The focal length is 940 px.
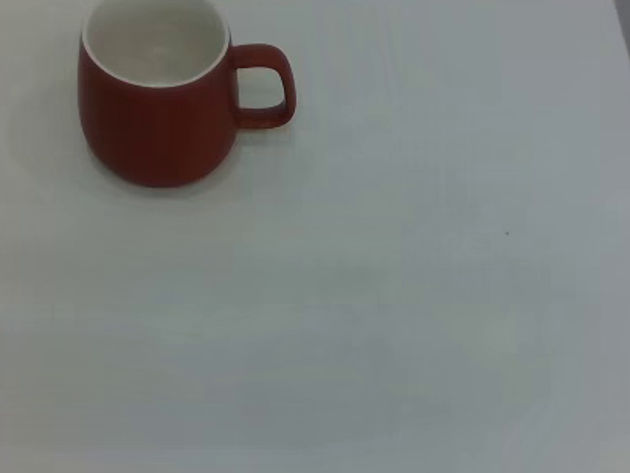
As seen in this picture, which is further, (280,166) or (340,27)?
(340,27)

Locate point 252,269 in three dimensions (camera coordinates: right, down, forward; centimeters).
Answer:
(-3.5, 1.8, 52.7)

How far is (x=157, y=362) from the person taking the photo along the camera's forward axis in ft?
1.61

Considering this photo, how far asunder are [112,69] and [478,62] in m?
0.24

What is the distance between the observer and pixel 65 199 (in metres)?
0.54

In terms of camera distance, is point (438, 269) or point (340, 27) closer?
point (438, 269)

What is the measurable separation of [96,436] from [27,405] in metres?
0.04

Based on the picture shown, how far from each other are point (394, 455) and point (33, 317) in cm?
20.3

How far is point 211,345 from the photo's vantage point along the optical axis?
49.9 cm

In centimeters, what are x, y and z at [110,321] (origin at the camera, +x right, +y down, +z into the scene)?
(-10.9, 4.6, 50.0)

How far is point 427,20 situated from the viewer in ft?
2.13

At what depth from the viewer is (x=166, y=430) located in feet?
1.54

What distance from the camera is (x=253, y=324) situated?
0.51 metres

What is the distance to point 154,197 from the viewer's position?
54.7cm

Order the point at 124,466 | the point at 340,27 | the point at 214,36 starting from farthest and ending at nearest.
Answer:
1. the point at 340,27
2. the point at 214,36
3. the point at 124,466

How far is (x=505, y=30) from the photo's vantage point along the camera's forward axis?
25.61 inches

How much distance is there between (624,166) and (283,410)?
27.1 cm
